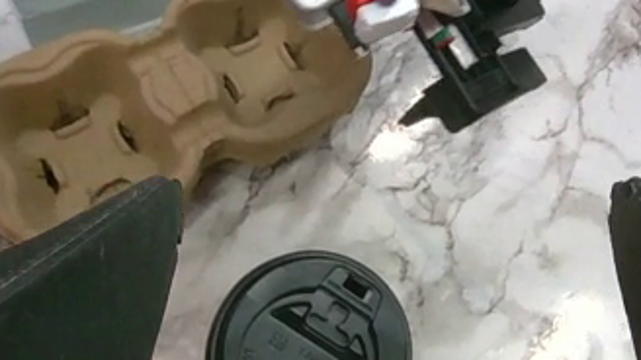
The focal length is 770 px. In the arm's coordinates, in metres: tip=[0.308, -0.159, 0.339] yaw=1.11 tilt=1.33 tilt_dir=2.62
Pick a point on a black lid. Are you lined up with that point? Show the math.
Black lid: pixel (307, 355)
Where the gripper would land if lowered vertically: (289, 344)
Offset right in the image ≈ 0.008 m
Offset up in the image ≈ -0.004 m
Image right, in the arm's axes = (cos(yaw), sin(yaw)) = (cos(1.11), sin(1.11)) = (0.445, 0.896)
Image up, in the arm's axes = (-sin(yaw), cos(yaw)) = (-0.896, 0.445)
Move = offset right × image right + offset up × image up = 0.008 × (0.445, 0.896) + (-0.004) × (-0.896, 0.445) = (0.007, 0.005) m
Goal = tip + move = (0.308, -0.159) + (0.007, 0.005) = (0.315, -0.154) m
Distance to move = √(0.007² + 0.005²) = 0.009 m
Lined up (within 0.02 m)? 0.009 < 0.02, so yes
